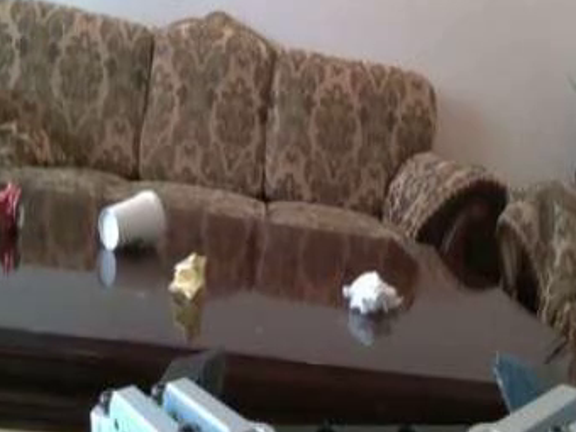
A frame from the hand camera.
| farther from camera (the spot at pixel <310, 149> vs the spot at pixel <509, 132>) | spot at pixel <509, 132> |
| the spot at pixel <143, 60> camera depth (meters) | 2.5 |
| viewer distance to the spot at pixel <195, 158> (meters) | 2.5 |
| distance from camera to the spot at pixel <361, 136> (meters) | 2.5 |
| the spot at pixel <261, 166> observed depth (meters) | 2.5 |
| depth to the spot at pixel <160, 153> (meters) | 2.5 |
